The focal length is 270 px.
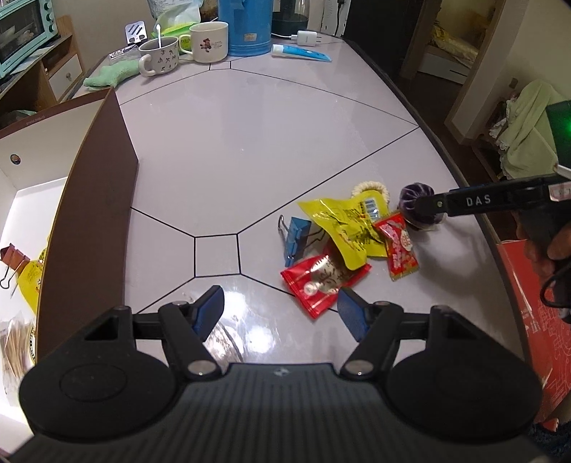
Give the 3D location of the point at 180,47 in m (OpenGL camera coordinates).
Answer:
(-0.219, 0.385, -0.430)

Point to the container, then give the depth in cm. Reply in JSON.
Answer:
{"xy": [95, 213], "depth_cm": 18.2}

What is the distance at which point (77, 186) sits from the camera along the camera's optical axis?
154 millimetres

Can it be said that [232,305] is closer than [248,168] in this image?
Yes

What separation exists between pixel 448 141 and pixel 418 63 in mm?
1235

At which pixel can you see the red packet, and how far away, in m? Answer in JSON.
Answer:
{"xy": [320, 279], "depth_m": 0.240}

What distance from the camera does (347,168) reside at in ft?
1.129

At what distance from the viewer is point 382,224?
0.271 metres

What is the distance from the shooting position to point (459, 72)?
2.395 meters

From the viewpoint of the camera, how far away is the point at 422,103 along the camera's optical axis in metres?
2.015

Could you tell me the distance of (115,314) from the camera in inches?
3.17

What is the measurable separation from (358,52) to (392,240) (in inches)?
24.68

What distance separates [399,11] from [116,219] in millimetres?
1088

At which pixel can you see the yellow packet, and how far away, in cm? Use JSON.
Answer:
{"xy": [346, 224], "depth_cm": 25.6}

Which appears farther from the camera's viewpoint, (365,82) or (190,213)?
(365,82)

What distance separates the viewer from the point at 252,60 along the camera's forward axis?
0.497m

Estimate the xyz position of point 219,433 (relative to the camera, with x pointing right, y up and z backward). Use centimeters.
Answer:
(-1.2, -3.9, -3.9)

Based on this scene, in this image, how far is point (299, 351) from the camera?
21.9 cm

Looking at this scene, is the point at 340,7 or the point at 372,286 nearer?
the point at 372,286

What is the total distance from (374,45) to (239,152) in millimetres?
855
